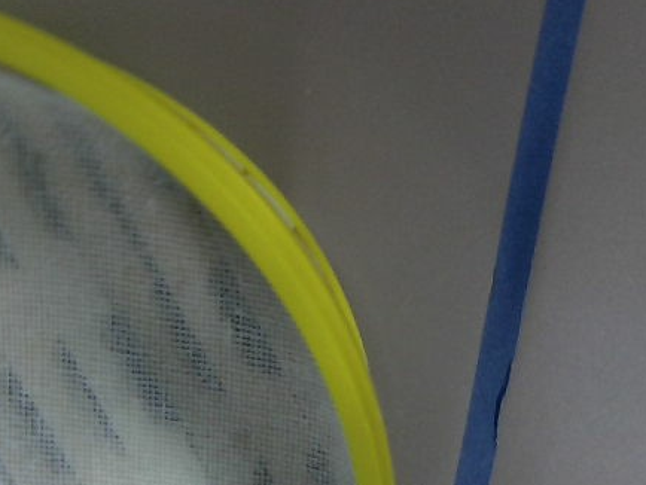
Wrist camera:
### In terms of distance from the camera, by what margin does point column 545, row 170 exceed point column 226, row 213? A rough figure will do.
7 cm

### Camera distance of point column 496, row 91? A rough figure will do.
18 cm

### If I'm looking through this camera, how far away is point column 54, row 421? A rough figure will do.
16 cm

